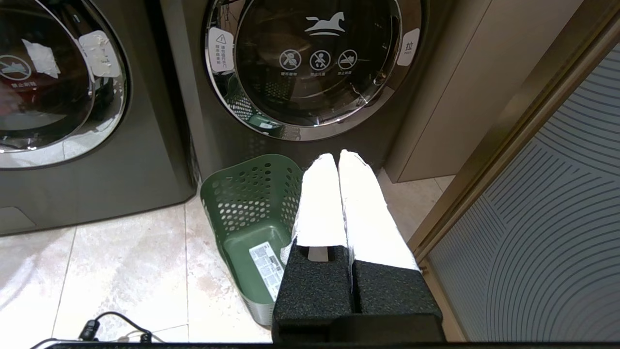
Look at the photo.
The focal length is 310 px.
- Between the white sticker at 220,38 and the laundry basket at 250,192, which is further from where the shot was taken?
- the laundry basket
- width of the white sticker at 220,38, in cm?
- 5.1 centimetres
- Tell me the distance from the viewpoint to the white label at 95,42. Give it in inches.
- 24.5 inches
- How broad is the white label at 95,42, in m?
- 0.059 metres
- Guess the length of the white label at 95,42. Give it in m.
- 0.093 metres
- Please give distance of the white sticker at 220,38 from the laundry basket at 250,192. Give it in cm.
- 44.4 centimetres
